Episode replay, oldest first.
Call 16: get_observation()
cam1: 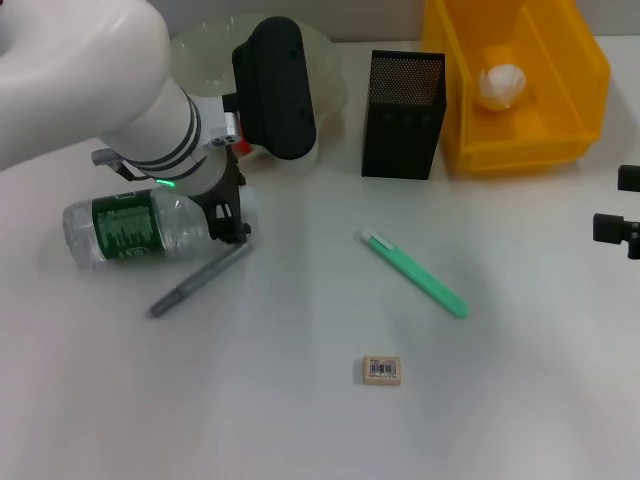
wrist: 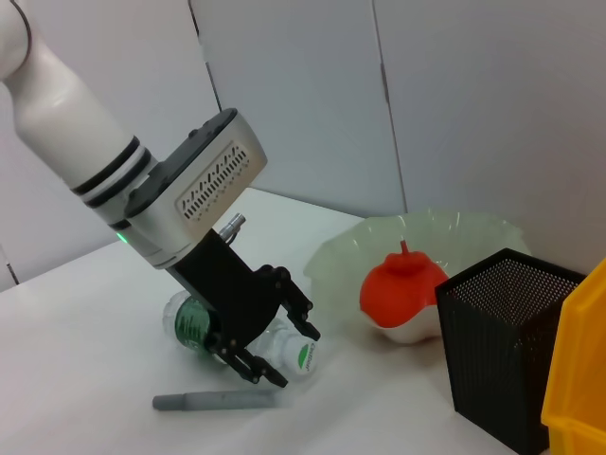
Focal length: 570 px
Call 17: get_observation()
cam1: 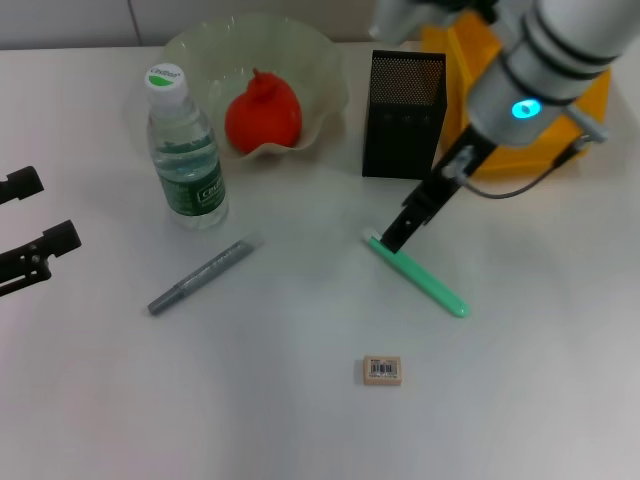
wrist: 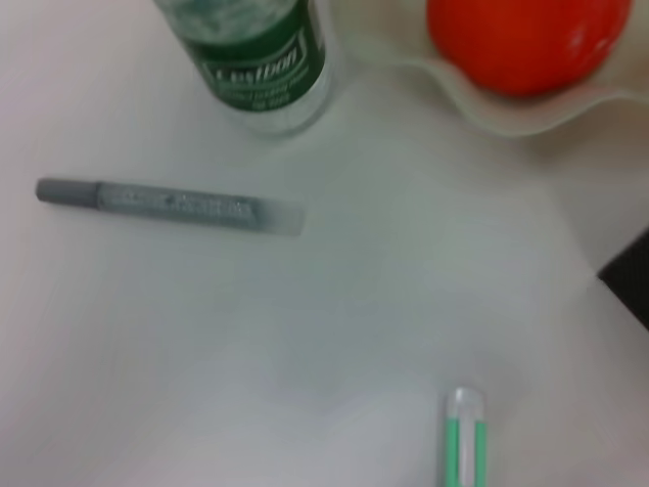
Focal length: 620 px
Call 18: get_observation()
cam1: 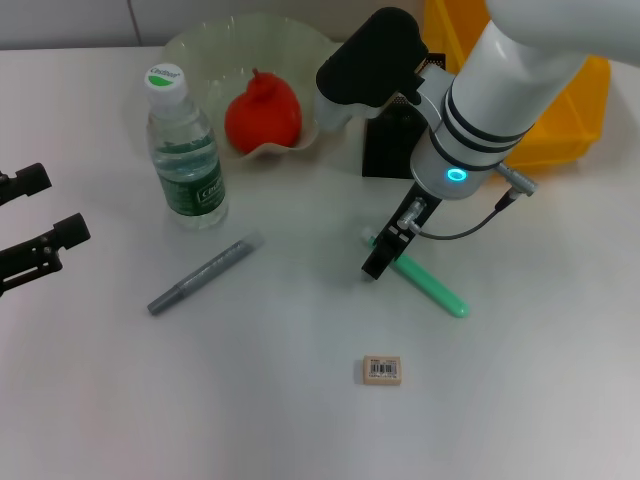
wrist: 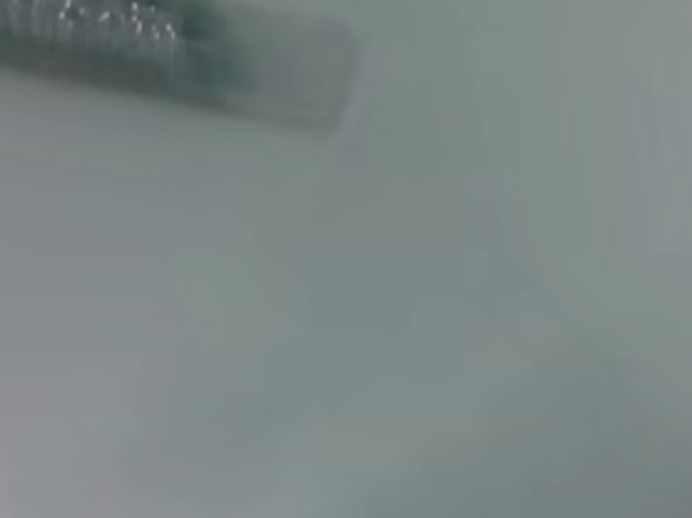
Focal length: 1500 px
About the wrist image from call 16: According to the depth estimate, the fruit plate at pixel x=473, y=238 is sixty-one centimetres from the camera.
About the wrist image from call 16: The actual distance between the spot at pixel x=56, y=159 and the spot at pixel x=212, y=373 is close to twenty-six centimetres.
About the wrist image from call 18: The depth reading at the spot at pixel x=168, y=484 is twenty-one centimetres.
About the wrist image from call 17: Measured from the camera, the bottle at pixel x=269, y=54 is twenty-four centimetres away.
